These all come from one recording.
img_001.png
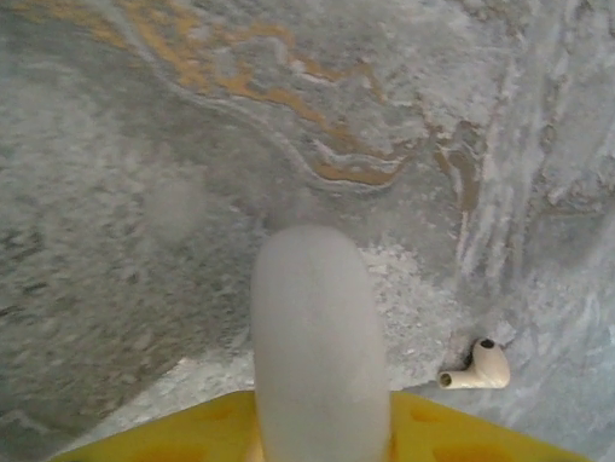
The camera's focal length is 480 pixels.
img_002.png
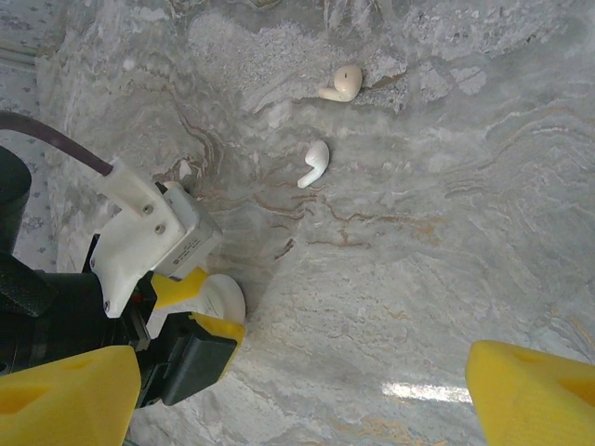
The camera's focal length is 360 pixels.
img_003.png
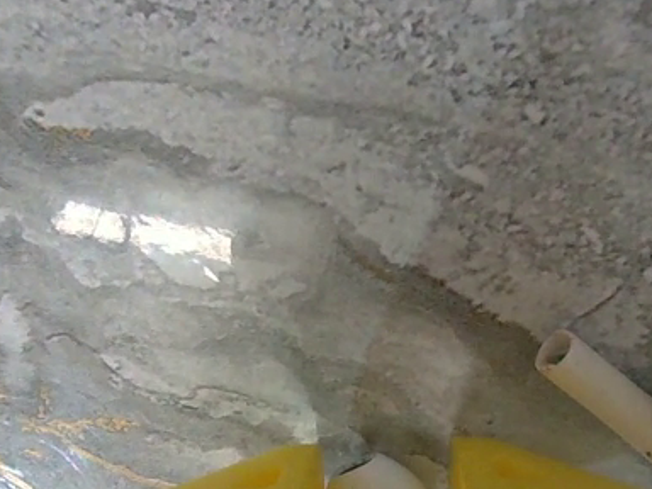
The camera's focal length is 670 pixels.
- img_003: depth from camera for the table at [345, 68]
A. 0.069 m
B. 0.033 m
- A.
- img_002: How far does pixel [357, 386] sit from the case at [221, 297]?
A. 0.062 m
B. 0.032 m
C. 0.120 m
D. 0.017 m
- C.
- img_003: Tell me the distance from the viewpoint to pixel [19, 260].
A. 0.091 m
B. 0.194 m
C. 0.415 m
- A.
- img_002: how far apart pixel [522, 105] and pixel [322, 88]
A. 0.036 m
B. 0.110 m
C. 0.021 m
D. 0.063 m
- B.
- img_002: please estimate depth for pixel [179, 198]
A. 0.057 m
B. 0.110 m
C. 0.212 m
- C.
